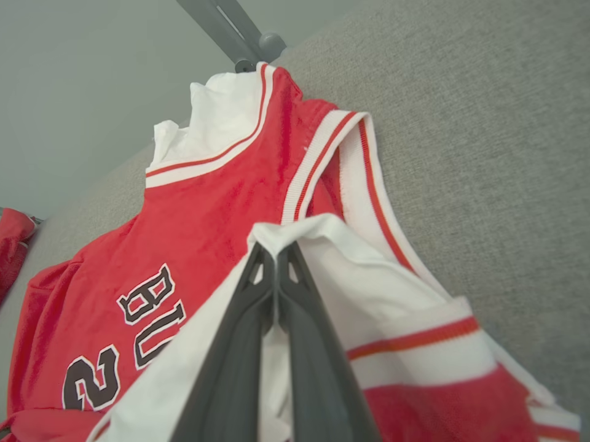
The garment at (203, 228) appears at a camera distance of 19.2 cm.
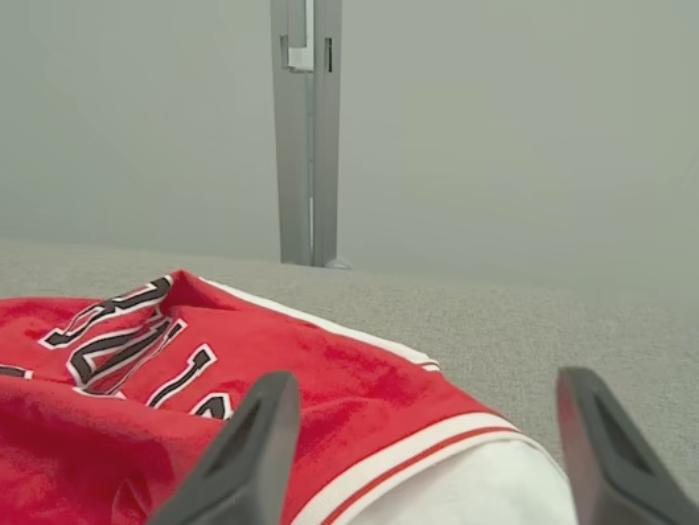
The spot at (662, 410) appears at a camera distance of 33.8 cm.
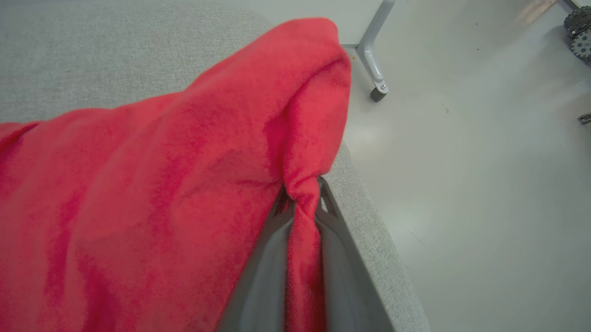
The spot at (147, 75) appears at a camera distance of 18.8 cm.
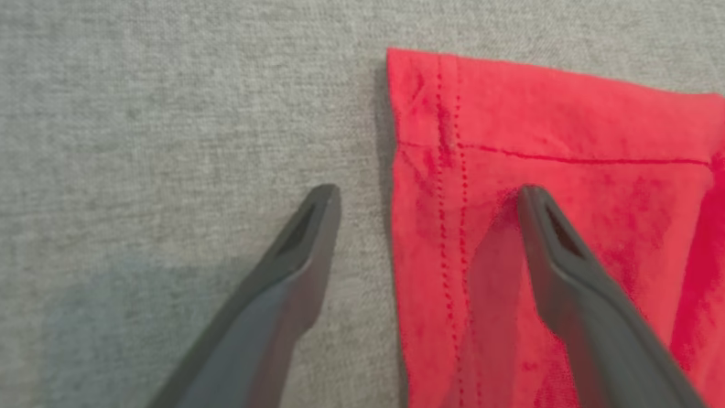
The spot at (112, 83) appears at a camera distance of 9.8 cm.
